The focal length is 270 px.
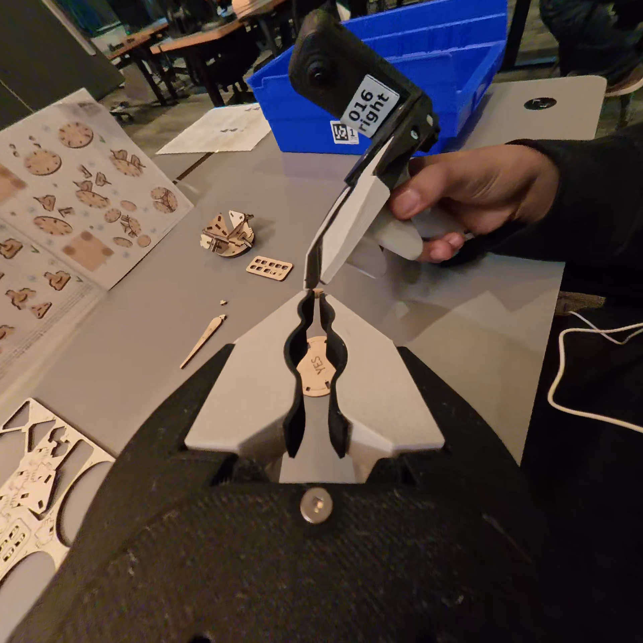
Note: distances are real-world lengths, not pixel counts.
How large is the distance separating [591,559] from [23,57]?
637 mm

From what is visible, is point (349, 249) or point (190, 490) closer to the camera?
point (190, 490)

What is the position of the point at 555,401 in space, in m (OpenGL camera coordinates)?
(0.147, -0.050, -0.170)

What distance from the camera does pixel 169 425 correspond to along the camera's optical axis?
68 mm

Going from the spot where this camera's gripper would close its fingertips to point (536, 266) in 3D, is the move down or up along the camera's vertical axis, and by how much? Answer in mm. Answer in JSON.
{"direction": "up", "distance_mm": 32}

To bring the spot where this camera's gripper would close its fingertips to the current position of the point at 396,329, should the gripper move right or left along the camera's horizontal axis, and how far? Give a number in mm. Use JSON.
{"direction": "right", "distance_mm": 62}

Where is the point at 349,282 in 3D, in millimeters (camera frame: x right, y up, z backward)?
(28, 38, -263)

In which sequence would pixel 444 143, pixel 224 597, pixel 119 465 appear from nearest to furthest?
pixel 224 597, pixel 119 465, pixel 444 143

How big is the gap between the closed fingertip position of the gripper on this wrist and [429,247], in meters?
0.099

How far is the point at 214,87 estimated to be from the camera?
1.997 metres

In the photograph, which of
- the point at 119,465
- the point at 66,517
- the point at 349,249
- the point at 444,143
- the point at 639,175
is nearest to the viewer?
the point at 119,465

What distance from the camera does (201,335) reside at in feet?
0.892

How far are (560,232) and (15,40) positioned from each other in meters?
0.584

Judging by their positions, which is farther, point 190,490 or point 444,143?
point 444,143

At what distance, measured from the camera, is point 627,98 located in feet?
4.256

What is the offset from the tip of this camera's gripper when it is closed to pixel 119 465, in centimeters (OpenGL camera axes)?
(-4.8, -4.8, 8.9)

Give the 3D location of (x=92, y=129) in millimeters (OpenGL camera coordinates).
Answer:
(-285, 239, -336)

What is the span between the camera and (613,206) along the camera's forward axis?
0.187 meters

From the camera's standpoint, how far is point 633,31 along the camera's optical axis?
44.75 inches

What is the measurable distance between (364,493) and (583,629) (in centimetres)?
3.5

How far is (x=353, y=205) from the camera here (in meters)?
0.153

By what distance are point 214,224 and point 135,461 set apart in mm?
322

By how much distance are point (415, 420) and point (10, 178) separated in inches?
17.81

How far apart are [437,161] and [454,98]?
165mm

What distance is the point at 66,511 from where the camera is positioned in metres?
0.203

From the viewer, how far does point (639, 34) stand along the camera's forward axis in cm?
115.7

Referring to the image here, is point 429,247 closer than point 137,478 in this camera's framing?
No
